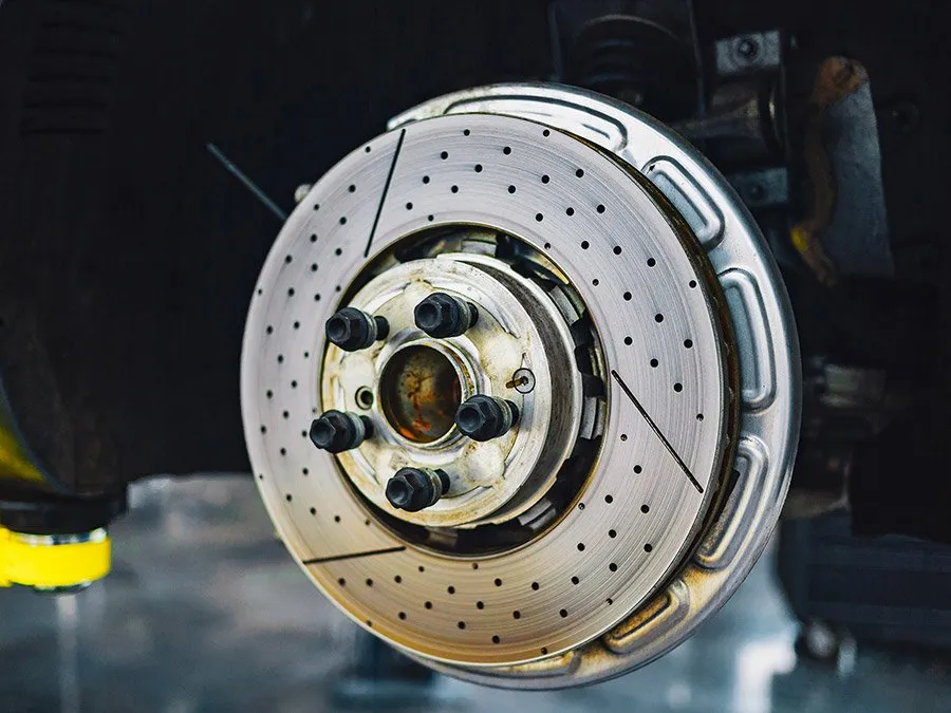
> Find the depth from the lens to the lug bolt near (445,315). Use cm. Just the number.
89.6
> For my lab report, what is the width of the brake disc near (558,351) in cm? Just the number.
38.9
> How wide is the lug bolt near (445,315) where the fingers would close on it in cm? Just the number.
2.8
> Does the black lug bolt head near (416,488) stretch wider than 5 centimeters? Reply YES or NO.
NO
